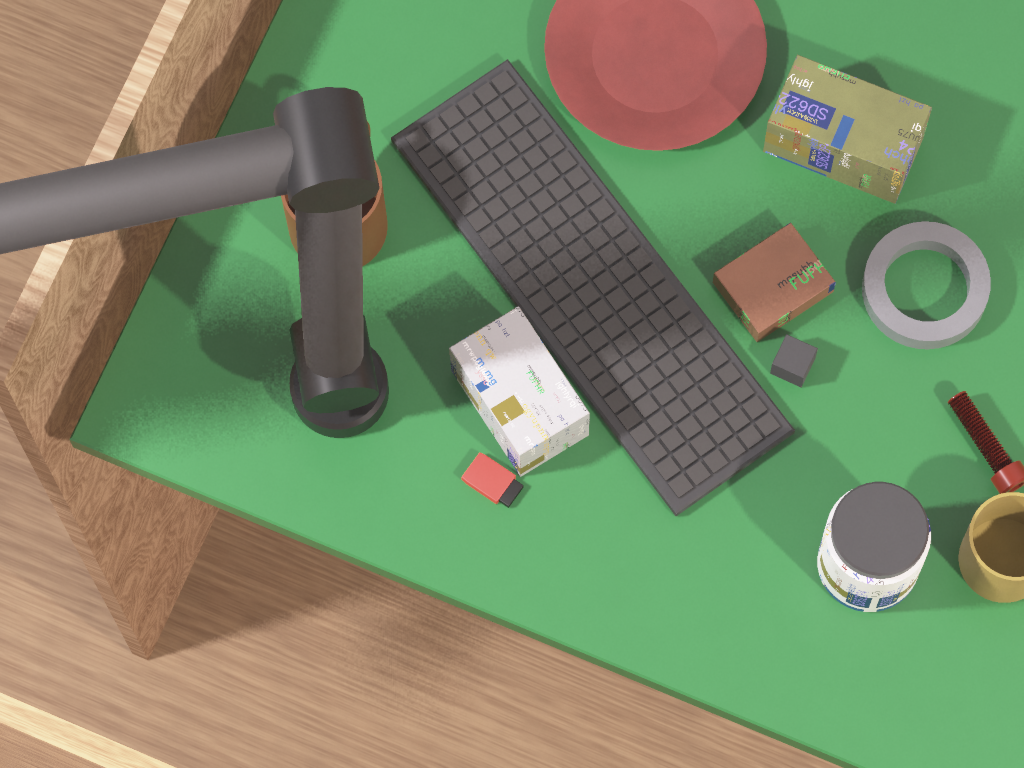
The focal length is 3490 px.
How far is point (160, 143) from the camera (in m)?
3.123
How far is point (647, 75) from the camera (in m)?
3.177
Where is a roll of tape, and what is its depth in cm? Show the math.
Pixel: (944, 245)
Edges: (906, 345), (946, 225)
Span in pixels = √((946 - 906)² + (345 - 225)²) = 126 px
True span ≈ 11.7 cm
Distance from the camera = focal length × true span / span in pixels = 3490 × 11.7 / 126 = 324.1 cm
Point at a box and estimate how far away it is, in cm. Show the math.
Pixel: (846, 129)
Edges: (777, 101), (915, 156)
Span in pixels = √((915 - 777)² + (156 - 101)²) = 149 px
True span ≈ 13.2 cm
Distance from the camera = focal length × true span / span in pixels = 3490 × 13.2 / 149 = 309.2 cm
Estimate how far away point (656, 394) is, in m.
3.075
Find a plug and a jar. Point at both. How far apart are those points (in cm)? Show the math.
Plug: pixel (492, 480), depth ≈ 306.1 cm
Jar: pixel (873, 546), depth ≈ 292.1 cm
Offset across the image ≈ 32.4 cm
Depth offset = 306.1 - 292.1 = 14.0 cm
Straight-line distance = √(offset across the image² + depth offset²) = √(32.4² + 14.0²) = 35.3 cm
